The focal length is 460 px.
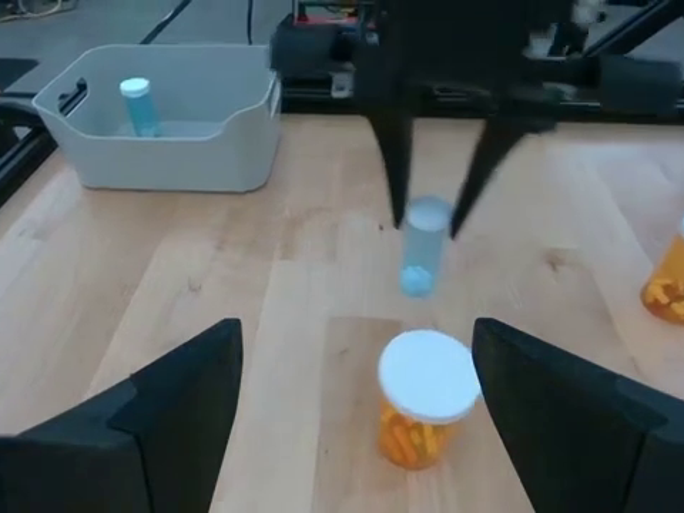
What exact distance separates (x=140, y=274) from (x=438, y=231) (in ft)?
0.71

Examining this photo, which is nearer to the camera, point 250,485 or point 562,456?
point 562,456

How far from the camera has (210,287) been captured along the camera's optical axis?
32.6cm

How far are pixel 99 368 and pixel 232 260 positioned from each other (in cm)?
11.8

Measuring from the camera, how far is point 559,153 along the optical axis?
0.46 metres

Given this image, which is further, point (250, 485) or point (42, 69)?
point (42, 69)

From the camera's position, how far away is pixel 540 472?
0.269ft

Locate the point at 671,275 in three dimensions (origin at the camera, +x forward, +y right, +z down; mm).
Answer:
(300, 208, 12)

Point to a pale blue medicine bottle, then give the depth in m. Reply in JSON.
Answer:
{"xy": [423, 245], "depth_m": 0.263}

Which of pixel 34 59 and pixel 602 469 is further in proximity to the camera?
pixel 34 59

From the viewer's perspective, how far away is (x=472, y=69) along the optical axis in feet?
0.69

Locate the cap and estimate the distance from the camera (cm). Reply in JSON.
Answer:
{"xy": [431, 214], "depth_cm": 25.6}

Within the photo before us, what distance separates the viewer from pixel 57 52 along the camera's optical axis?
278.0cm

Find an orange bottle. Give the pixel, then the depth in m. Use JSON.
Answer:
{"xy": [425, 406], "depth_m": 0.194}

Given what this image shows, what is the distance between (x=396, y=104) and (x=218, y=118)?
31.8 cm

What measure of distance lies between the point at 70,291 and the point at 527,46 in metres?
0.32

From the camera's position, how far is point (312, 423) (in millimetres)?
254

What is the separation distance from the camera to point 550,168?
43.8cm

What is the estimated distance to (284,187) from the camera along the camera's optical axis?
1.358 ft

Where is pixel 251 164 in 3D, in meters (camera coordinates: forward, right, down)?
(0.388, -0.077, -0.078)
